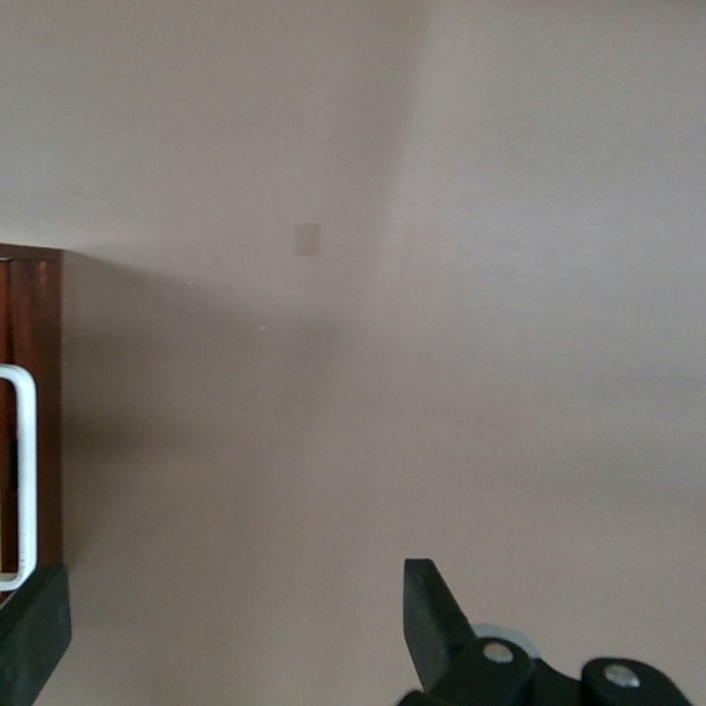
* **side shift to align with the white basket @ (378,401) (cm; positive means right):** not visible
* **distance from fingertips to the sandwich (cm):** not visible
* **handle in view:** true
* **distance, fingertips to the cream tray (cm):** not in this picture
